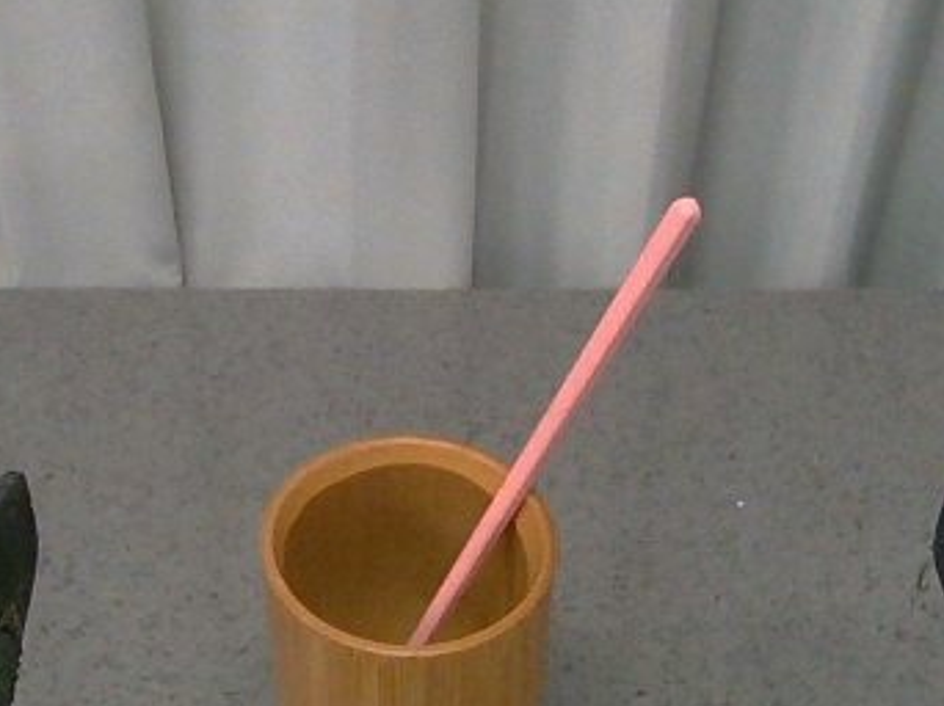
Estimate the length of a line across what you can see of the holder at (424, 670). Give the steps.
True size: about 7.2 cm
Edges: (277, 670), (545, 670)
Apparent size = 545 - 277 = 268 px
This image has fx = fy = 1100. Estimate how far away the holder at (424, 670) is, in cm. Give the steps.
Depth = focal length * true size / apparent size = 1100 * 7.2 / 268 = 29.6 cm
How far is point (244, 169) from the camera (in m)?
0.617
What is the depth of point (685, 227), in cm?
28.7
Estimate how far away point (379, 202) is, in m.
0.606
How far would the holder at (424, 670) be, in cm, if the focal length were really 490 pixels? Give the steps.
Depth = focal length * true size / apparent size = 490 * 7.2 / 268 = 13.2 cm
